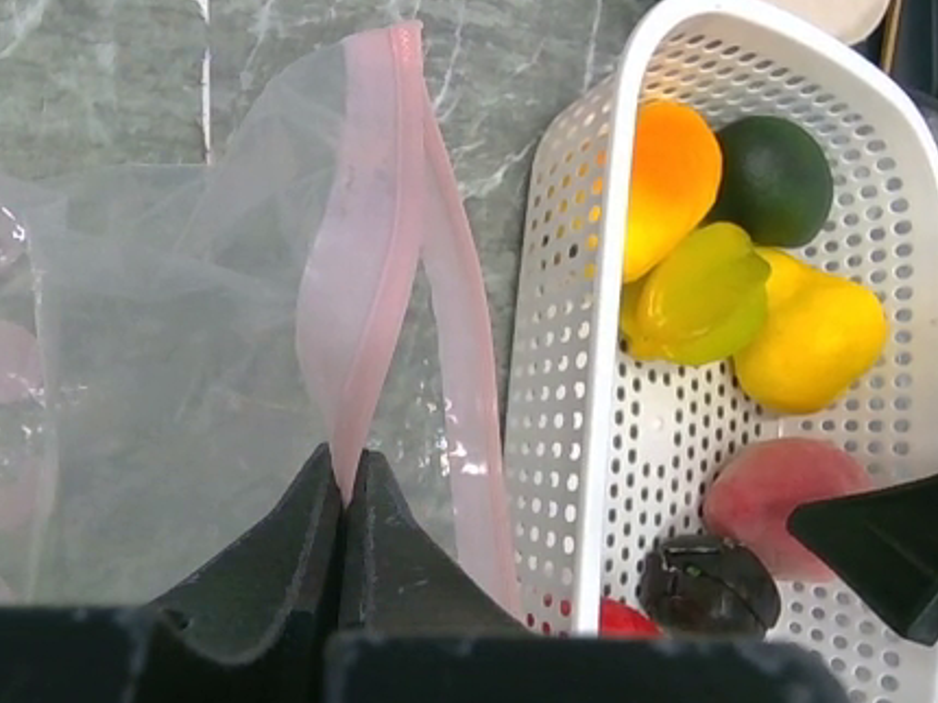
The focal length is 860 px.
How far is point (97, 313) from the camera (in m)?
0.30
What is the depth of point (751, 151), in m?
0.41
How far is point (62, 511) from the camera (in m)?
0.29
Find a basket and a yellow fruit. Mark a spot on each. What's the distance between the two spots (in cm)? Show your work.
Basket: at (627, 470), depth ≈ 41.9 cm
Yellow fruit: at (821, 337), depth ≈ 41.0 cm
Offset in the image plane ≈ 11.2 cm
Depth offset = 41.9 - 41.0 = 0.9 cm
Total distance = √(offset in the image plane² + depth offset²) = √(11.2² + 0.9²) = 11.2 cm
